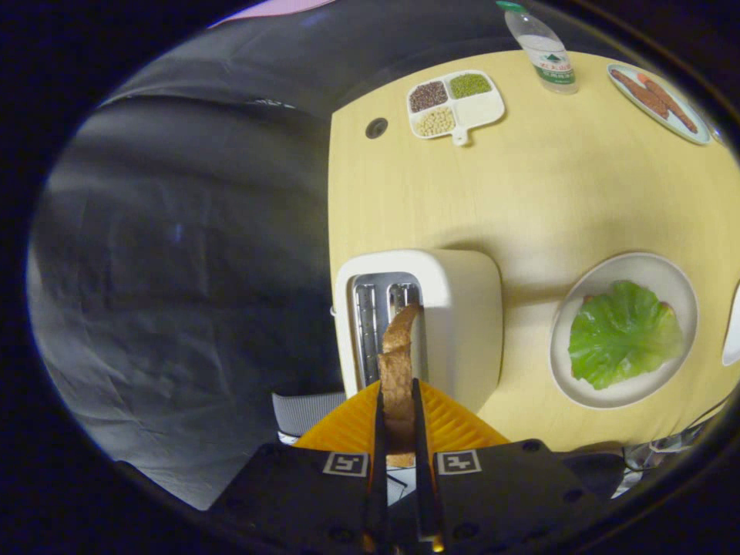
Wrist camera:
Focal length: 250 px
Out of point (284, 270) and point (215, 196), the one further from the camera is point (284, 270).
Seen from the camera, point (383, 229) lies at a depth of 41.6 centimetres.
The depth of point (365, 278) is 23.1 centimetres.
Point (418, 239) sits 37.1 centimetres from the camera.
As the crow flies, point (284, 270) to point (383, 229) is 36.6 centimetres.
